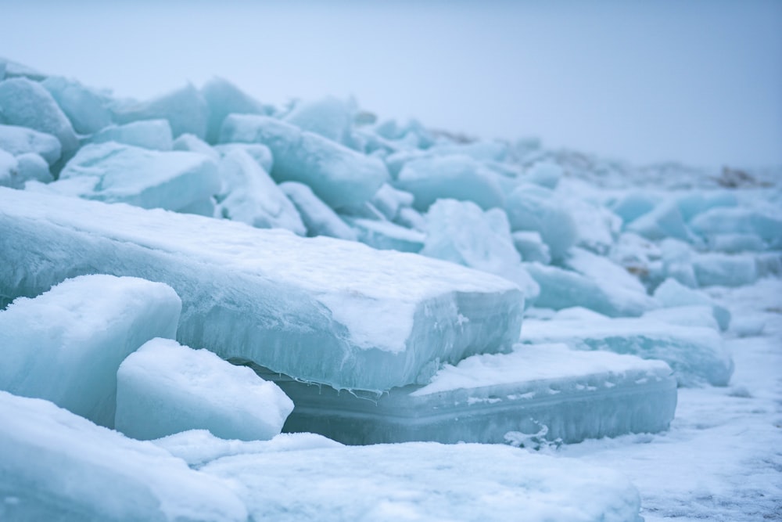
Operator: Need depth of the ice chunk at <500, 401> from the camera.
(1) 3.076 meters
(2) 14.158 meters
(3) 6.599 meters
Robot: (1)
